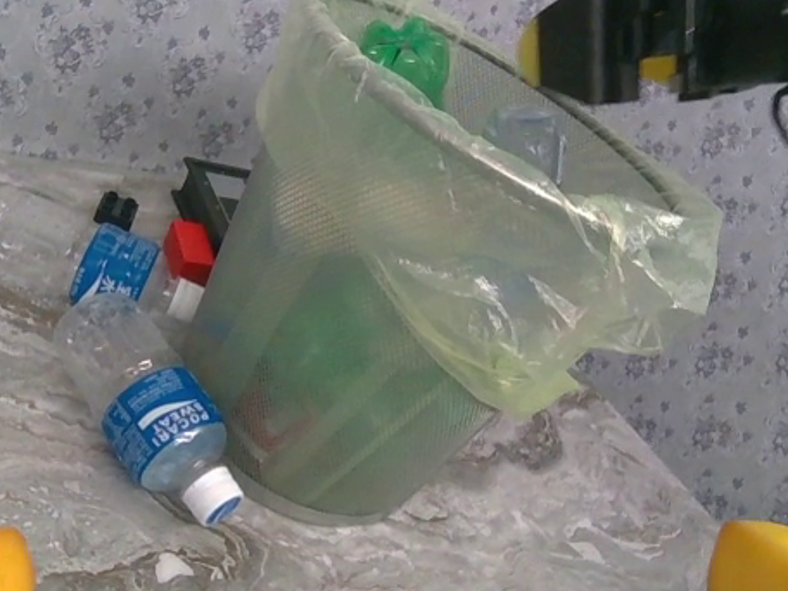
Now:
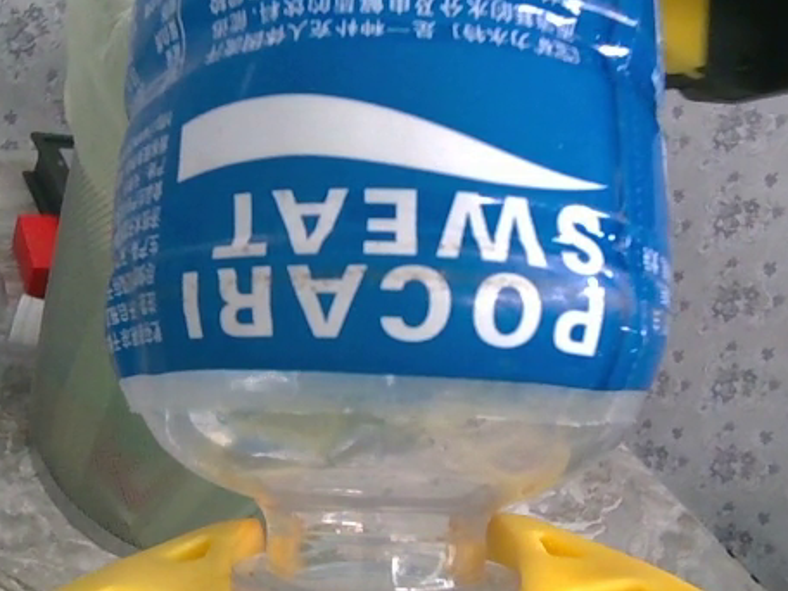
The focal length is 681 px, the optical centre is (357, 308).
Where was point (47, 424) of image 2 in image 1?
[200, 375]
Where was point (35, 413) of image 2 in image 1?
[188, 369]
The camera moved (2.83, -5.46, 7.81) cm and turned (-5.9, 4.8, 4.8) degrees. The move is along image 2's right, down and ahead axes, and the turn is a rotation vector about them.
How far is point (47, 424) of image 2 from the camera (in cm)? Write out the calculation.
Same point in image 1: (200, 375)
Lens distortion: small
Corrected for the turn = (200, 375) rotated by (5.9, -4.8, -4.8) degrees = (143, 321)
Shift in y = 321 - 424 = -103 px
Pixels from centre = 321 - 308 = 13 px
Depth = (focal length * move down - pixels from centre * move ahead) / shift = (681 * (-5.46) - 13 * 7.81) / (-103) = (-3718.26 - 101.53) / (-103) = -3819.79 / (-103) = 37.1 cm
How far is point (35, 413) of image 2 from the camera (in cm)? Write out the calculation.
Same point in image 1: (188, 369)
Lens distortion: small
Corrected for the turn = (188, 369) rotated by (5.9, -4.8, -4.8) degrees = (130, 316)
Shift in y = 316 - 413 = -97 px
Pixels from centre = 316 - 308 = 8 px
Depth = (focal length * move down - pixels from centre * move ahead) / shift = (681 * (-5.46) - 8 * 7.81) / (-97) = (-3718.26 - 62.48) / (-97) = -3780.74 / (-97) = 39.0 cm
